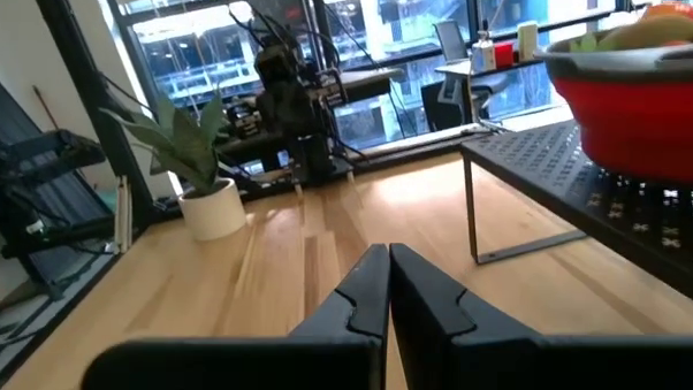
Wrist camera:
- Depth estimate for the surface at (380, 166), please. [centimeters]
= 77.5
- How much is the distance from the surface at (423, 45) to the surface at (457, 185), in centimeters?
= 327.2
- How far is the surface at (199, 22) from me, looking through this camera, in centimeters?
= 339.7
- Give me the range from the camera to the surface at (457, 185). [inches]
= 24.1
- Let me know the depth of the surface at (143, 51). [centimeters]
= 342.1
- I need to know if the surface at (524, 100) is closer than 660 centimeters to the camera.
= yes
